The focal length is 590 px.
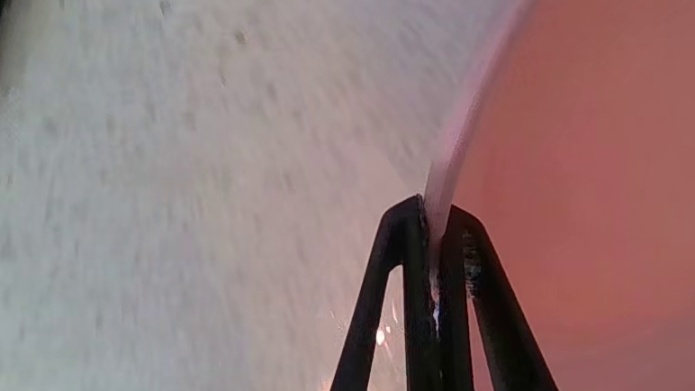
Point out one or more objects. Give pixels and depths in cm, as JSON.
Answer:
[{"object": "round pink plate", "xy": [690, 176], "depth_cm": 18.0}]

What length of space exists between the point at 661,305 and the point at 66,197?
19.4 cm

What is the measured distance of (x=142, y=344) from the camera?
0.668 feet

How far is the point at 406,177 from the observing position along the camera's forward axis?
0.640 ft

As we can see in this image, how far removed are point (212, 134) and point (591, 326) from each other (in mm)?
133

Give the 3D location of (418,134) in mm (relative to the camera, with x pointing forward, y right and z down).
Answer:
(188, 23, -19)

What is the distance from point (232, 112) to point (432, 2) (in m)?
0.065

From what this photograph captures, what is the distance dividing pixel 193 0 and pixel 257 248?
0.257 ft

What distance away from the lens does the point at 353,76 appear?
17.6 centimetres

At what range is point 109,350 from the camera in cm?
20.2

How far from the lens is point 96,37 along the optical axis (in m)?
0.162

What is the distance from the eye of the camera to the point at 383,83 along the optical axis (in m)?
0.179

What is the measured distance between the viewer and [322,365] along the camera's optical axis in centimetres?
22.1

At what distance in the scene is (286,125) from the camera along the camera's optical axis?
18.0 cm

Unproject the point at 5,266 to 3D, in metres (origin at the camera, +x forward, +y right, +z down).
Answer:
(0.185, -0.106, 0.022)
